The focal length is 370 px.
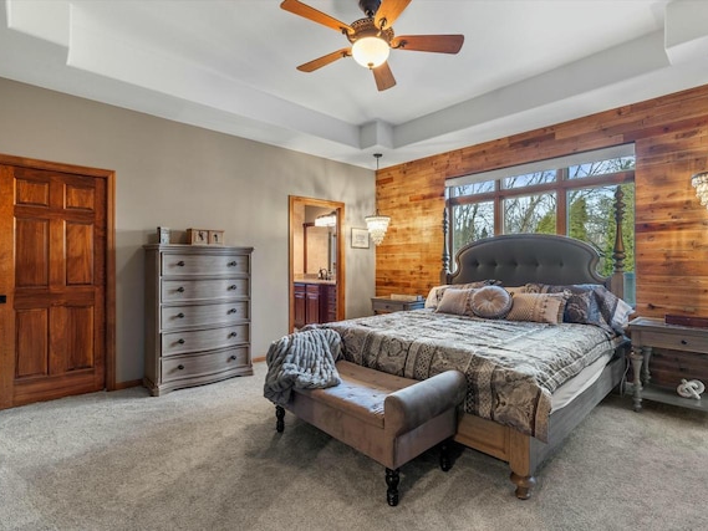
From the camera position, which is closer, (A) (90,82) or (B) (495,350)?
(B) (495,350)

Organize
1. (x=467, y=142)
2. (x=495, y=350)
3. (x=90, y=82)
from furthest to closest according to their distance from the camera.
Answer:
(x=467, y=142)
(x=90, y=82)
(x=495, y=350)

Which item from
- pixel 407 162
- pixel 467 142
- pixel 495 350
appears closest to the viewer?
pixel 495 350

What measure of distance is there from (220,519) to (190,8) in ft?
10.9

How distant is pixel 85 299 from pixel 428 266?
4.12m

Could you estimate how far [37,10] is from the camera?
264 cm

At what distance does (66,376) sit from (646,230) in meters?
5.64

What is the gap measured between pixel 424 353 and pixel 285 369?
95 cm

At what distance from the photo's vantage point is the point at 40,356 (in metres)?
3.36

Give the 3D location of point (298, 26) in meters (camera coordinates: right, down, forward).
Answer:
(-0.44, -1.89, 2.93)

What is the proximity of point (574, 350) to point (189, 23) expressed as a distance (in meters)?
3.76

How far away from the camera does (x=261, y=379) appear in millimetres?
3957

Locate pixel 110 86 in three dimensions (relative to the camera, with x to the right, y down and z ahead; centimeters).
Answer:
(-214, -158, 330)

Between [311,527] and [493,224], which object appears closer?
[311,527]

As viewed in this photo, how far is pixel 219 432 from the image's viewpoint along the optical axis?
2734 mm

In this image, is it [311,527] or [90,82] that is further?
[90,82]

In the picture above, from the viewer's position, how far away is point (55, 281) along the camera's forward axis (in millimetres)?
3431

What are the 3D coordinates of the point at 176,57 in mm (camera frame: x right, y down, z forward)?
(-1635, -1915, 3438)

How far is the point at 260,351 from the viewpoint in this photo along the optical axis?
15.5 ft

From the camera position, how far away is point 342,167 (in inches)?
224

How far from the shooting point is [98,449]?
251 centimetres

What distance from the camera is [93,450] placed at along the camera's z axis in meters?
2.49

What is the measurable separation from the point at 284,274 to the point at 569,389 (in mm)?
3639
